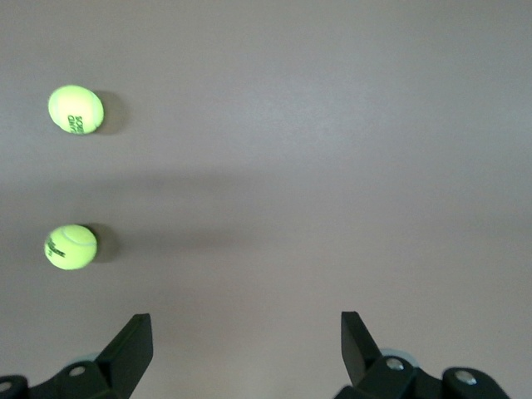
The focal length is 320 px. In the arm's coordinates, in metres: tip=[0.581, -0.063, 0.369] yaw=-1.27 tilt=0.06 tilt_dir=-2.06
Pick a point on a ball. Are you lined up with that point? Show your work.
Ball: at (75, 107)
Where the gripper would land: (249, 201)
Offset right in the image ≈ -0.232 m
Offset up in the image ≈ 0.144 m
Image right, in the arm's axes = (cos(yaw), sin(yaw)) = (cos(-1.27), sin(-1.27)) = (0.296, -0.955)
Image up, in the arm's axes = (-sin(yaw), cos(yaw)) = (0.955, 0.296)
Move = offset right · image right + offset up · image up = -0.232 · (0.296, -0.955) + 0.144 · (0.955, 0.296) = (0.069, 0.264) m
New position = tip + move = (0.581, -0.063) + (0.069, 0.264) = (0.650, 0.201) m
Length of the move = √(0.069² + 0.264²) = 0.273 m
Lined up (within 0.02 m)? 0.273 ≥ 0.02, so no
